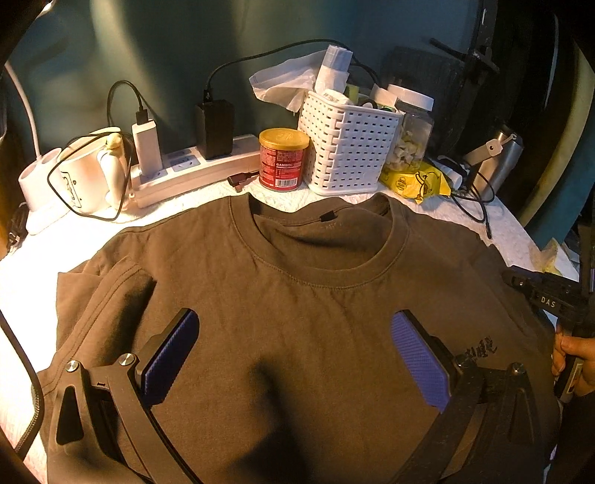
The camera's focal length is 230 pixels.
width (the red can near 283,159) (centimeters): 5
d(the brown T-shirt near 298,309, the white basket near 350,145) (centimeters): 17
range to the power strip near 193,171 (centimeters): 23
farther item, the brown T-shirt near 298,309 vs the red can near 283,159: red can
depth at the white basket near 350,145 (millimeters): 223
